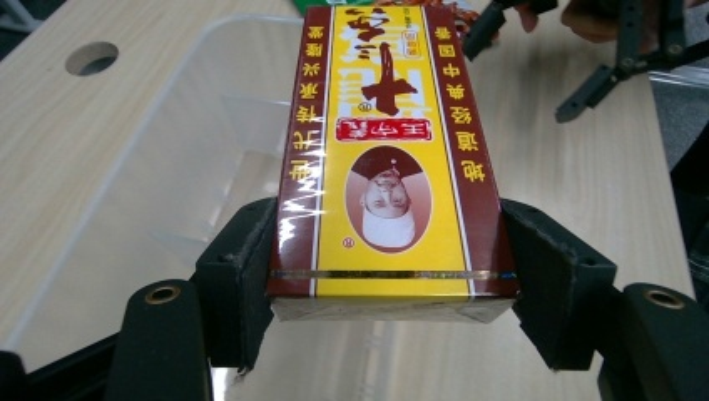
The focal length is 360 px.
- Could you tell me how far apart the spot at <280, 353> and the spot at <474, 184> really are in centimetres? Roughly is fine. Answer in JSON.
- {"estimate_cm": 17}
- Give the depth of the spot at <40, 194> relative to the camera. I need it in centimetres. Roughly is fine. Answer in JSON.
- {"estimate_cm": 28}
- The spot at <161, 239> closer than 8.9 cm to the lens? Answer in JSON.
- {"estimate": false}
- Please tell me the depth of the spot at <474, 184> as seen from the camera. I need it in centimetres. Roughly is fine. Answer in JSON.
- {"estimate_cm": 9}
- What's the distance from my viewpoint to the spot at <49, 49> in centimetres? Roughly is fine. Answer in JSON.
- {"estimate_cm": 36}
- From the camera, how far is the spot at <280, 353> in centimetres? Roughly is fine. Answer in JSON.
- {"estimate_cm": 22}
